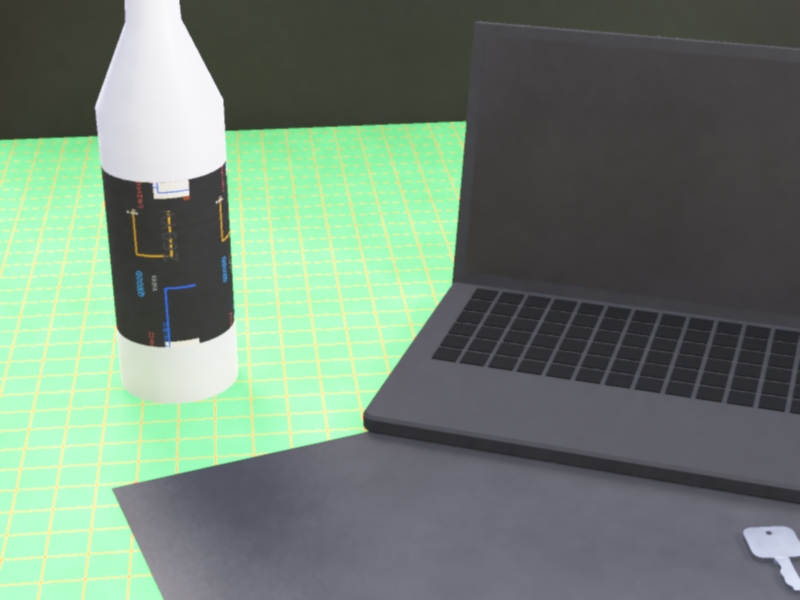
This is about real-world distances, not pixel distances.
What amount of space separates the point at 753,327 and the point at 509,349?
17.0cm

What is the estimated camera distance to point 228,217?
93.1 centimetres

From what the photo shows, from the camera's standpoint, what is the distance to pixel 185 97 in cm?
87.2

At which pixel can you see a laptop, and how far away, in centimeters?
(620, 264), 104.2 centimeters

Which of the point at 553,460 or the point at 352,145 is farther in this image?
the point at 352,145

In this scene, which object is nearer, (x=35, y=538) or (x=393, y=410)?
(x=35, y=538)

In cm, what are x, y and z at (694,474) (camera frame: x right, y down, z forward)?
(16.8, 10.0, 85.4)

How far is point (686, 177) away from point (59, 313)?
17.70 inches

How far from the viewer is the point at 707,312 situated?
1.030m

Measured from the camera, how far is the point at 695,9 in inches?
55.71

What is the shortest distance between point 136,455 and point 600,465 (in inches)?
10.81

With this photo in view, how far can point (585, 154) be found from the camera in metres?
1.037

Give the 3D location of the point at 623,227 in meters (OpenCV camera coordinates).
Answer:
(0.155, -0.050, 1.037)

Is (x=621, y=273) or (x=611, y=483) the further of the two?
(x=621, y=273)

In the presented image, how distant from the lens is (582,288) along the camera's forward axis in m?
1.053

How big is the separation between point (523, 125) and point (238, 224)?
0.278 meters

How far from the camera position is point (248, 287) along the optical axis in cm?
110.3

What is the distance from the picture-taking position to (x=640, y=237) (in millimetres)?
1035
